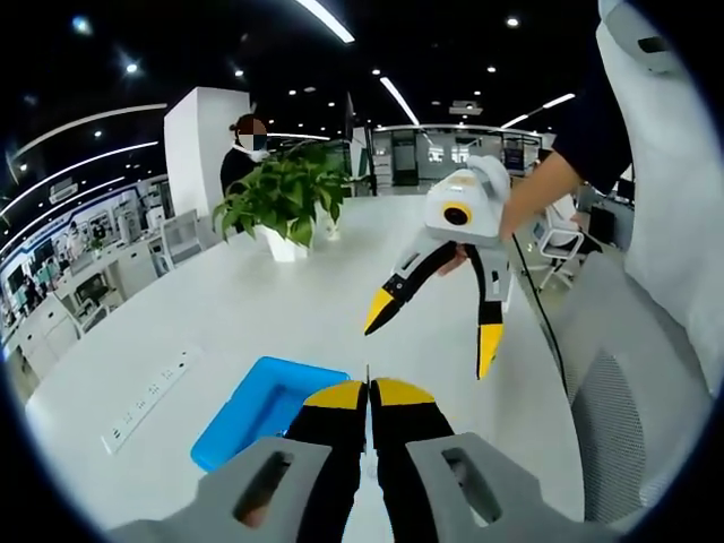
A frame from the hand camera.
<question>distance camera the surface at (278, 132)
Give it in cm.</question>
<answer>421.8 cm</answer>
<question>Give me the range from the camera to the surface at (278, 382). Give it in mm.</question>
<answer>274 mm</answer>
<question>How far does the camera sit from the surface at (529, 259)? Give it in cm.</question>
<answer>219.2 cm</answer>
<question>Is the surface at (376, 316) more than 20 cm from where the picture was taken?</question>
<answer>yep</answer>
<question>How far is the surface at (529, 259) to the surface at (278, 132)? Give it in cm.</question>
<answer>505.8 cm</answer>
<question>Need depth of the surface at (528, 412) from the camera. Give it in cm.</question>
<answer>19.8 cm</answer>
